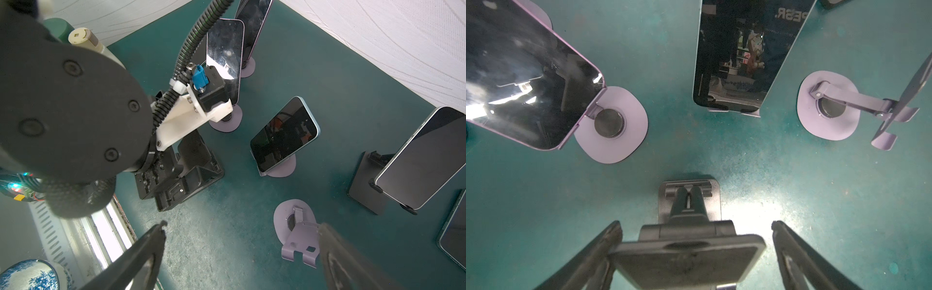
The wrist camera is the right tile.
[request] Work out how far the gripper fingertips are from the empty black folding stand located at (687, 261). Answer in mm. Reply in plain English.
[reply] The separation between the fingertips and the empty black folding stand located at (687, 261) measures 22 millimetres.
